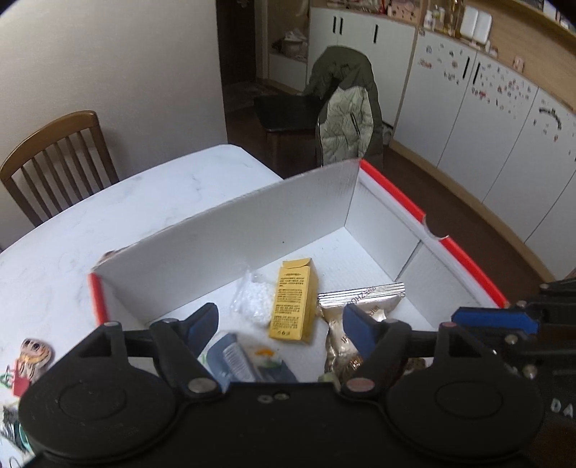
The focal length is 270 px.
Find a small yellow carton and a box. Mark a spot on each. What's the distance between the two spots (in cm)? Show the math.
Small yellow carton: pixel (297, 289), depth ≈ 24.1 cm
Box: pixel (341, 215), depth ≈ 32.1 cm
Gap across the image ≈ 9.6 cm
Depth gap = 32.1 - 24.1 = 8.0 cm
Straight-line distance = √(gap across the image² + depth gap²) = √(9.6² + 8.0²) = 12.5 cm
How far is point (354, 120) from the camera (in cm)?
107.0
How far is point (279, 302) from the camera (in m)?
0.242
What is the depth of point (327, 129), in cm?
109.8
